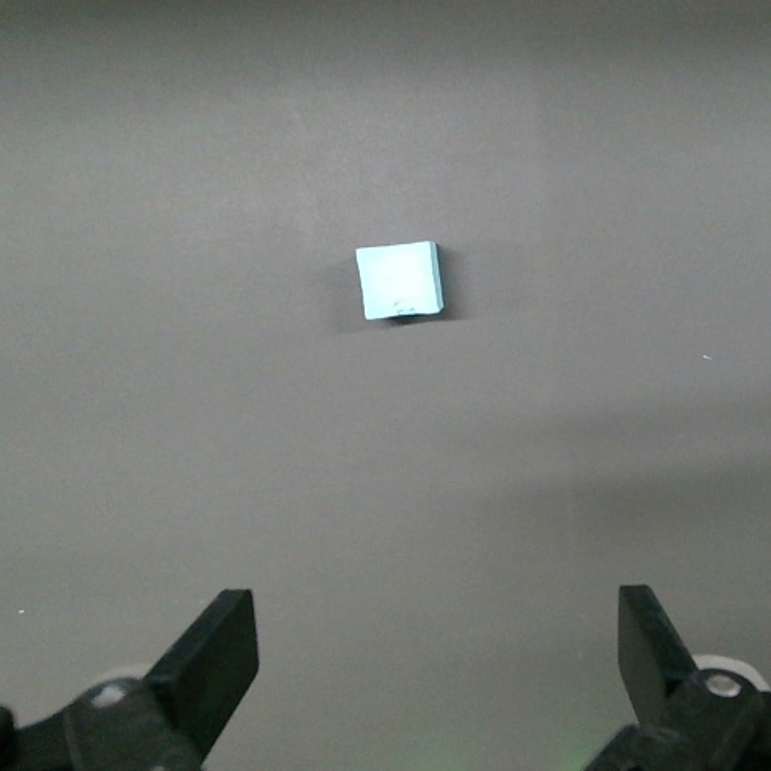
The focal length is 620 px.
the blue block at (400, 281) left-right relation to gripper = left
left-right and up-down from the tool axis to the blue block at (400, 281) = 5.5 centimeters to the left, 12.2 centimeters up
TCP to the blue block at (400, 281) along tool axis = 36.4 centimeters
